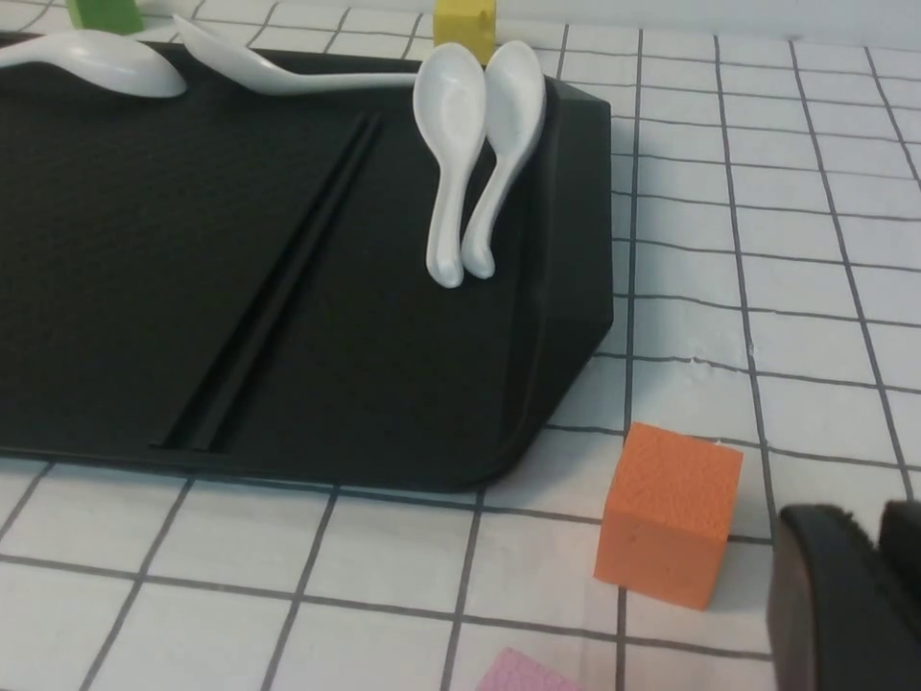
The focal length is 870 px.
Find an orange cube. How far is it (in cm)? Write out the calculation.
Location: (671, 513)
Endpoints: (646, 595), (689, 437)
Span in the image = √((689 − 646)² + (595 − 437)²) = 164 px
Physical span ≈ 4.8 cm
Depth = focal length × physical span ÷ span in the image = 870 × 4.8 ÷ 164 = 25.5 cm
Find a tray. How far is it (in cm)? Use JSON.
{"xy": [69, 241], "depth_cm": 37.7}
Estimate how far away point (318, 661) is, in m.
0.241
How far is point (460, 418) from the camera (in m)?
0.307
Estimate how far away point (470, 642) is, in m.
0.245
